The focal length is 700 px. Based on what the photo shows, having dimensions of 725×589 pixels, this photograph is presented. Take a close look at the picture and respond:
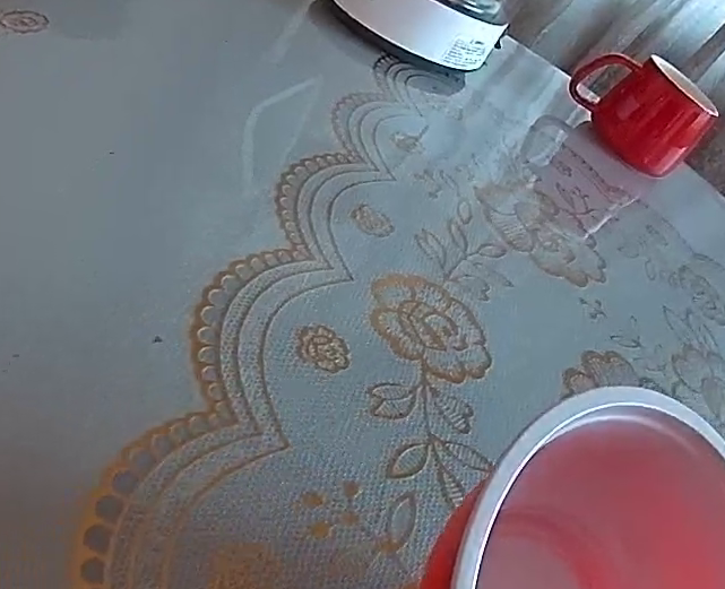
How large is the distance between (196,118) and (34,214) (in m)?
0.104

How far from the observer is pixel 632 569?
0.168 m

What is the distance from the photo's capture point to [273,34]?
409 mm

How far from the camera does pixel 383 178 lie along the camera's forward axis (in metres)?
0.350

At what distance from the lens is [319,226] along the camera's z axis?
298mm

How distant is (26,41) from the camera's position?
30.0 cm

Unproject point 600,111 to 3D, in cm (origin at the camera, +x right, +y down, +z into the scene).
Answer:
(19.9, -17.0, 57.5)

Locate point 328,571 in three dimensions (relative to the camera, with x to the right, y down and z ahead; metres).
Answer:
(-0.011, 0.079, 0.188)

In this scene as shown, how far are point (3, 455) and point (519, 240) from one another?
0.936 ft

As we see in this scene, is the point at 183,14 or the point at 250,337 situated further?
the point at 183,14

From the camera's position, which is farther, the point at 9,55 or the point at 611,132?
the point at 611,132

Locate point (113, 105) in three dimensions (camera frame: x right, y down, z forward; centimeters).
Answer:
(-11.1, -9.0, 29.3)

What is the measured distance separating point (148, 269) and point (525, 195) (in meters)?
0.254

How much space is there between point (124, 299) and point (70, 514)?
7.9 cm

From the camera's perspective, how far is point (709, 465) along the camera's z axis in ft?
0.532

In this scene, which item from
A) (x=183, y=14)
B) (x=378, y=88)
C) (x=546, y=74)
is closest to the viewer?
(x=183, y=14)

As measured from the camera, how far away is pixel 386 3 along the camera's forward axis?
1.457 feet

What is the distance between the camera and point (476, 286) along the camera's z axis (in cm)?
32.4

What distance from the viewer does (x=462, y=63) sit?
481 mm

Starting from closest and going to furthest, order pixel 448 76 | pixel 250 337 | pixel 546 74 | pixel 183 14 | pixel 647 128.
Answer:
pixel 250 337
pixel 183 14
pixel 448 76
pixel 647 128
pixel 546 74

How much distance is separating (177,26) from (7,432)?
27.0cm

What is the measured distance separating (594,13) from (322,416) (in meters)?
1.628
